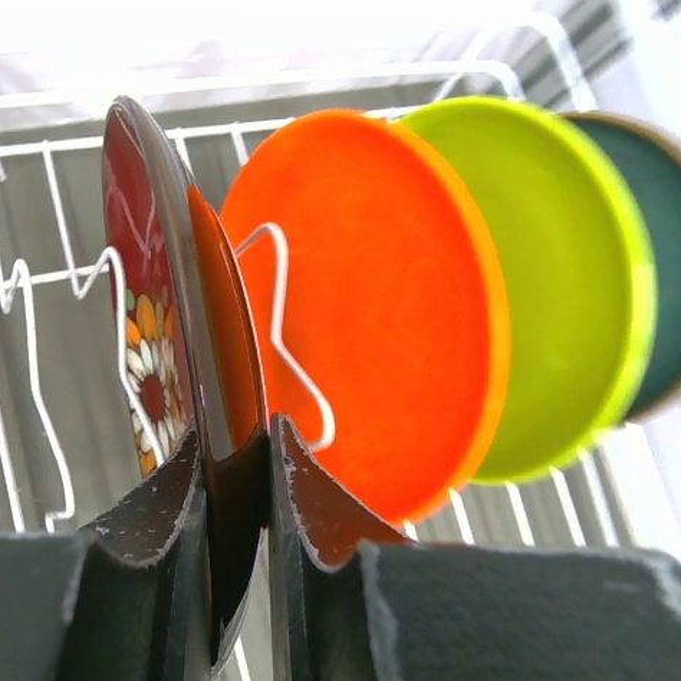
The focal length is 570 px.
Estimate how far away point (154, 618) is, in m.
0.050
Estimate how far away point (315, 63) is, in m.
0.281
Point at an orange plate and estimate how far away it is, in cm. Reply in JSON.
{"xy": [395, 323], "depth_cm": 18.1}
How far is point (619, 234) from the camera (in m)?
0.167
